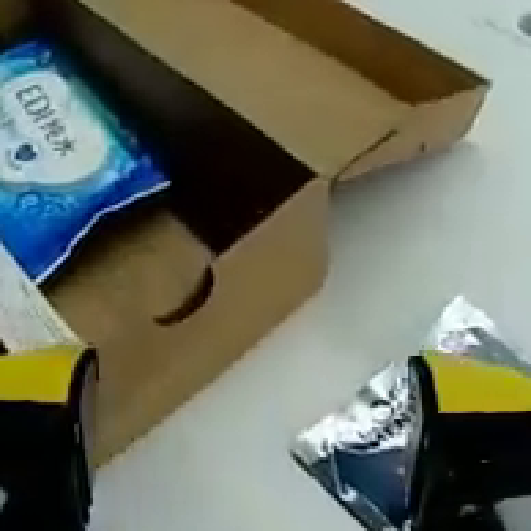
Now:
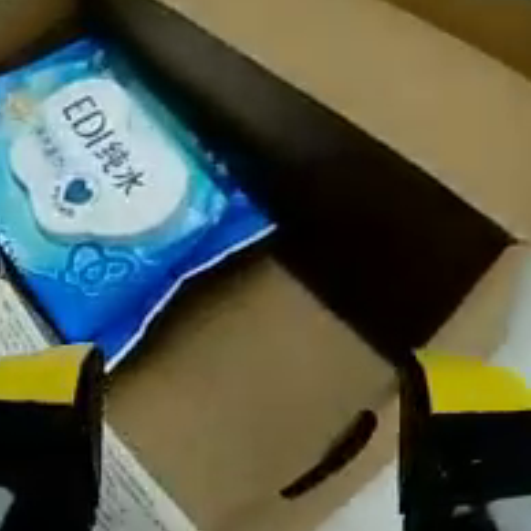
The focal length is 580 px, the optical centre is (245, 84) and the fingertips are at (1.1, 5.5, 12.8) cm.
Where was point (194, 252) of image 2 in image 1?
[109, 197]
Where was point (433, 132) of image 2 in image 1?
[277, 111]
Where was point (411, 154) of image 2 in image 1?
[255, 121]
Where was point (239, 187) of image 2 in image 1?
[145, 154]
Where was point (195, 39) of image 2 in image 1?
[122, 45]
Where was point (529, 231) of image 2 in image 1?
[326, 168]
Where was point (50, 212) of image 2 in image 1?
[3, 167]
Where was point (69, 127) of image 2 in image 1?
[21, 106]
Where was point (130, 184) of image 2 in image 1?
[64, 149]
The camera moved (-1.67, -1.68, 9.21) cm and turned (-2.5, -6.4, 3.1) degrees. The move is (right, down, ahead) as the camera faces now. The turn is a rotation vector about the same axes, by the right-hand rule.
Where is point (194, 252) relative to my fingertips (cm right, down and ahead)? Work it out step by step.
Match in image 1: (109, 197)
Lens distortion: small
With the camera's turn undone = (109, 197) rotated by (2.5, 6.4, -3.1) degrees = (182, 174)
Parallax in y = 174 − 252 = -78 px
Pixels from centre = 174 − 84 = 90 px
Depth = (focal length × move down − pixels from centre × move ahead) / parallax = (580 × (-1.68) − 90 × 9.21) / (-78) = (-974.4 − 828.9) / (-78) = -1803.3 / (-78) = 23.1 cm
Right of the camera ≈ -2.1 cm
Down from the camera ≈ 6.9 cm
Offset = (right, down, depth) − fingertips = (-2.1, 6.9, 23.1) − (1.1, 5.5, 12.8) = (-3.2, 1.4, 10.3) cm
Is that point where the fingertips would close? no
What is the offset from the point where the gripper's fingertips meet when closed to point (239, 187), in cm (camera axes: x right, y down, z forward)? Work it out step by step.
Match in image 1: (145, 154)
Lens distortion: small
With the camera's turn undone = (145, 154) rotated by (2.5, 6.4, -3.1) degrees = (214, 131)
Parallax in y = 131 − 187 = -56 px
Pixels from centre = 131 − 84 = 47 px
Depth = (focal length × move down − pixels from centre × move ahead) / parallax = (580 × (-1.68) − 47 × 9.21) / (-56) = (-974.4 − 432.87) / (-56) = -1407.27 / (-56) = 25.1 cm
Right of the camera = (x − centre x) × depth / focal length = (239 − 245) × 25.1 / 580 = -0.3 cm
Down from the camera = (y − centre y) × depth / focal length = (187 − 84) × 25.1 / 580 = 4.5 cm
Offset = (right, down, depth) − fingertips = (-0.3, 4.5, 25.1) − (1.1, 5.5, 12.8) = (-1.4, -1.0, 12.3) cm
Is that point where the fingertips would close? no
